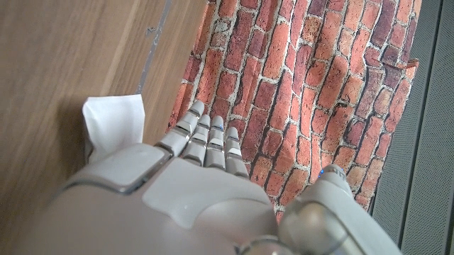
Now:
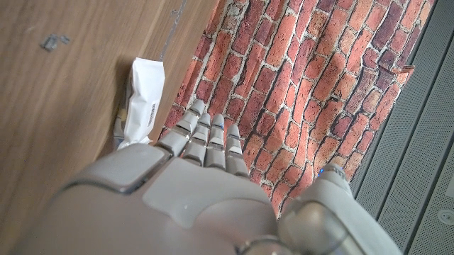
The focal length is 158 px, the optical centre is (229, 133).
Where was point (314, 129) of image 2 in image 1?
[325, 140]
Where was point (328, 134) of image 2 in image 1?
[341, 143]
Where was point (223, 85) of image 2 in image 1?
[219, 106]
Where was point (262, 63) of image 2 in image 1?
[260, 77]
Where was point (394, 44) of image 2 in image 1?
[394, 39]
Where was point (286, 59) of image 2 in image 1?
[285, 70]
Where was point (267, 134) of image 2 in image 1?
[275, 154]
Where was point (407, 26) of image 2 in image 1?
[403, 20]
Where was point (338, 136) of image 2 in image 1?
[352, 144]
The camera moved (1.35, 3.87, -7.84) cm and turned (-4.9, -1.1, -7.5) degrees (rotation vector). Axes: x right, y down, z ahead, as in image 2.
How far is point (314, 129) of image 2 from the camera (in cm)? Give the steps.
Same point in image 1: (325, 140)
Lens distortion: small
Without the rotation = (325, 140) rotated by (4.9, 1.1, 7.5) degrees = (328, 139)
Disparity in x = 328 - 314 = 14 px
Pixels from centre = 328 - 229 = 99 px
Depth = (focal length * move right - pixels from centre * move ahead) / disparity = (158 * 1.35 - 99 * (-7.84)) / 14 = (213.3 - (-776.16)) / 14 = 989.46 / 14 = 70.7 cm
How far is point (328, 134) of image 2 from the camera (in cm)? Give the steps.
Same point in image 1: (341, 143)
Lens distortion: small
Without the rotation = (341, 143) rotated by (4.9, 1.1, 7.5) degrees = (344, 144)
Disparity in x = 344 - 328 = 16 px
Pixels from centre = 344 - 229 = 115 px
Depth = (focal length * move right - pixels from centre * move ahead) / disparity = (158 * 1.35 - 115 * (-7.84)) / 16 = (213.3 - (-901.6)) / 16 = 1114.9 / 16 = 69.7 cm
